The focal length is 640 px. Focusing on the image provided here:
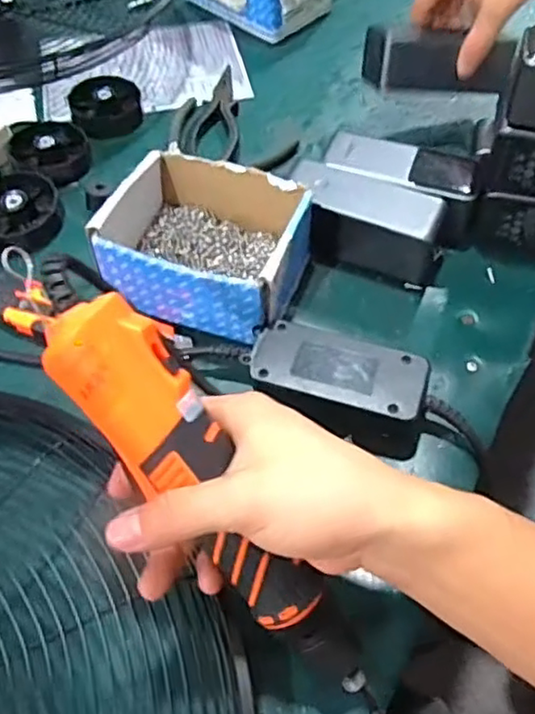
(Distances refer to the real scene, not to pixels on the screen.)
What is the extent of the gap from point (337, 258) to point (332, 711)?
0.323 metres

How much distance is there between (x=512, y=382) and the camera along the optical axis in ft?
1.495

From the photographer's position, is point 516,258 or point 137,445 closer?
point 137,445

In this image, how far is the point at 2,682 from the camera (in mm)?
371

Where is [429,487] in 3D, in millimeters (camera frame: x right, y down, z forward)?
(75, 60, 293)

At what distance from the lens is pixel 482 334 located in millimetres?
481

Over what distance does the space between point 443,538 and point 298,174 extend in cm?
32.3

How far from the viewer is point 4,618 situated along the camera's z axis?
1.278 ft

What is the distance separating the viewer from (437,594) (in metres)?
0.304

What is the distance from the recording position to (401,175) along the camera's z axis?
513 millimetres

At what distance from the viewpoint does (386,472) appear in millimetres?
290

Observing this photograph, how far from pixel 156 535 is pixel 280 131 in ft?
1.474

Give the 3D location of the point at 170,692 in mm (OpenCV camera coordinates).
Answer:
(-53, 184, 359)

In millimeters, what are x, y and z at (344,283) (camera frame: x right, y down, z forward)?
(62, -59, 511)

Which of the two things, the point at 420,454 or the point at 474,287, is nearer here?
the point at 420,454

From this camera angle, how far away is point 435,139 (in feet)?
2.020

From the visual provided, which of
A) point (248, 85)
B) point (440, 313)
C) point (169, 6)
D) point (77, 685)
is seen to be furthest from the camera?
point (169, 6)

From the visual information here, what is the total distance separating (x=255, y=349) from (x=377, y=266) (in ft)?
0.445

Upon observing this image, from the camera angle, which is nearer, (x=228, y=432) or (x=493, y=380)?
(x=228, y=432)

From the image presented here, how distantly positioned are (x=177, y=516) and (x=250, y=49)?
57.9 cm

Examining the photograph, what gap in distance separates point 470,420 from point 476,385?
32 millimetres

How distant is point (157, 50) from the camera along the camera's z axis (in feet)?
2.263

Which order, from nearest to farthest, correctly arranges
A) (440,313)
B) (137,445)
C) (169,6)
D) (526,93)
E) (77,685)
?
(137,445)
(77,685)
(526,93)
(440,313)
(169,6)
